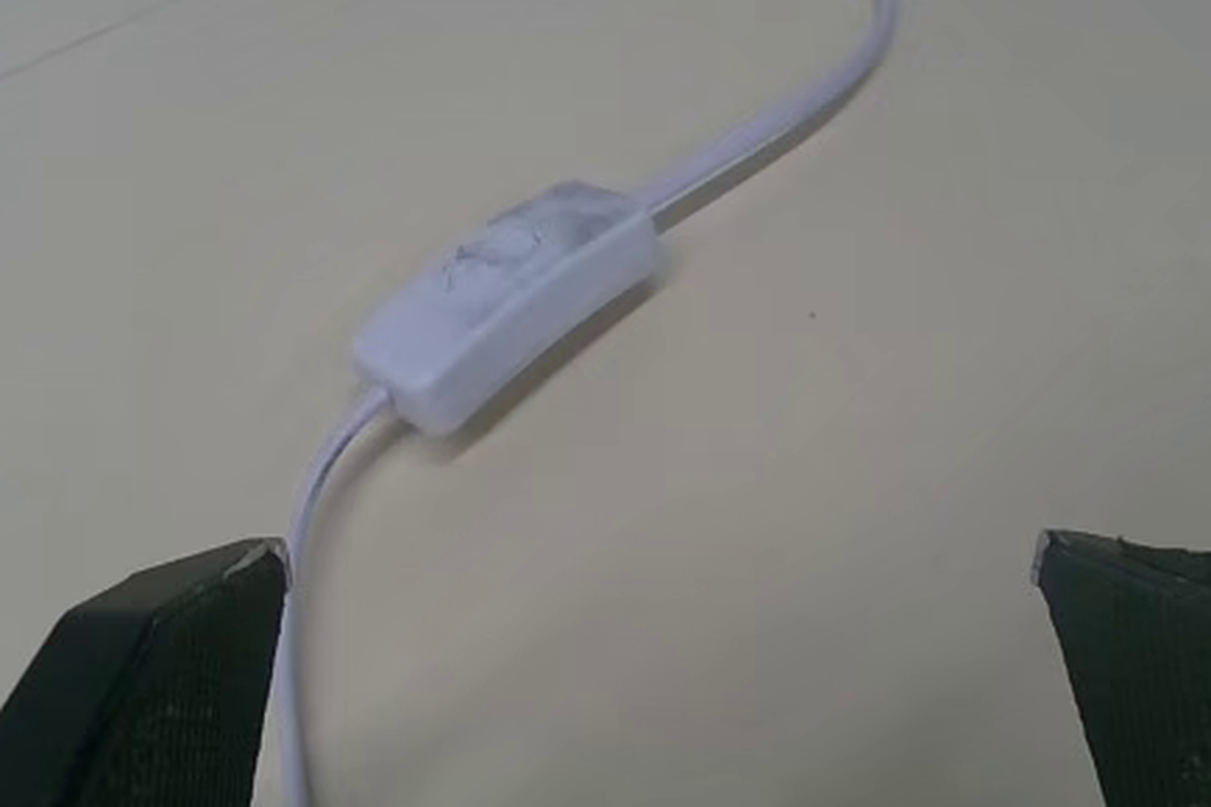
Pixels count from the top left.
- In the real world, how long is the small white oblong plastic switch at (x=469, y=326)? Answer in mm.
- 58 millimetres
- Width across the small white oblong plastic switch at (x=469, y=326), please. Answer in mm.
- 23 millimetres
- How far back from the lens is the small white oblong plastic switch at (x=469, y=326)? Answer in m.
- 0.188 metres
